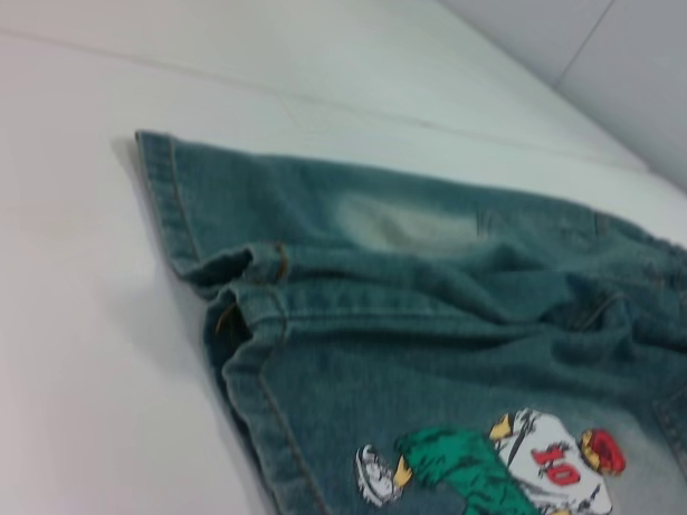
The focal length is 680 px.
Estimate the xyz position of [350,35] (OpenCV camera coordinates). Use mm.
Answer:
(8, -259, 794)

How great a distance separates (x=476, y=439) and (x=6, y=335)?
0.195 m

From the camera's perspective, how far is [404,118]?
64.0 cm

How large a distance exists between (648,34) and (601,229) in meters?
0.563

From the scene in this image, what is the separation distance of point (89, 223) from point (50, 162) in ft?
0.157

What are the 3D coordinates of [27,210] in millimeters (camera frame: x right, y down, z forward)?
(-138, -20, 298)

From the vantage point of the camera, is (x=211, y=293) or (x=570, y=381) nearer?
(x=211, y=293)

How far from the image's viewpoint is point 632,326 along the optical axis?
42.5 cm

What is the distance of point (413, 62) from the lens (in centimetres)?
83.3

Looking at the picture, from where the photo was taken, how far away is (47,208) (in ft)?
1.002

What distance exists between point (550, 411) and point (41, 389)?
0.237 meters

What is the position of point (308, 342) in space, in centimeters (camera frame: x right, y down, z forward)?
(-1.5, 3.7, 29.1)

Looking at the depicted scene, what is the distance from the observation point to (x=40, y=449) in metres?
0.213

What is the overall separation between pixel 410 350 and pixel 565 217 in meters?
0.301

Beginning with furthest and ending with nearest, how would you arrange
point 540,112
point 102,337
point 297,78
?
point 540,112, point 297,78, point 102,337

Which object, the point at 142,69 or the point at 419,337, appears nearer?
the point at 419,337

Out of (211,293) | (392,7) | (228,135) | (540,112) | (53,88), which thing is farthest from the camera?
(392,7)

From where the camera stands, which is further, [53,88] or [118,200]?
[53,88]

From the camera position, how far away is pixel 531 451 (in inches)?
12.45

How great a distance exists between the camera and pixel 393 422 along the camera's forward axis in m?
0.286

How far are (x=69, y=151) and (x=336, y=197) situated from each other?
16.4 centimetres

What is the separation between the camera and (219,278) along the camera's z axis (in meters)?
0.291

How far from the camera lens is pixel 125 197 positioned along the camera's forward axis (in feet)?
1.114
